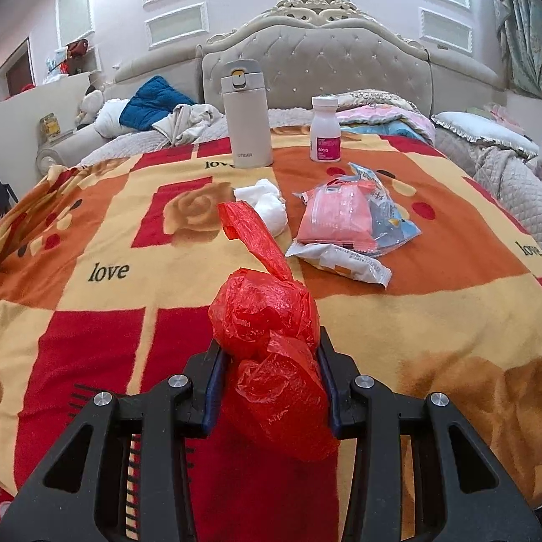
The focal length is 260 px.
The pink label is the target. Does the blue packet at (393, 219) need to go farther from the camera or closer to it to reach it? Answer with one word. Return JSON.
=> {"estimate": "farther"}
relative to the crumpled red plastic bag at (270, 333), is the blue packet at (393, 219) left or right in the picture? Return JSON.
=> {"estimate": "right"}
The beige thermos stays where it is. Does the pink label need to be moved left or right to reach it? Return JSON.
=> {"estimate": "left"}
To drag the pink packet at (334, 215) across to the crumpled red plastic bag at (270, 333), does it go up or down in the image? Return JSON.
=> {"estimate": "down"}
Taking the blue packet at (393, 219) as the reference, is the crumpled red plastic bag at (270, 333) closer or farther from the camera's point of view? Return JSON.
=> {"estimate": "closer"}
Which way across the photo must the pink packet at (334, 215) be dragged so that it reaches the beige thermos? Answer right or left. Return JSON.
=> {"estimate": "left"}
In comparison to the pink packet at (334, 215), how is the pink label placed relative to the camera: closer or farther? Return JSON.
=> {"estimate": "farther"}
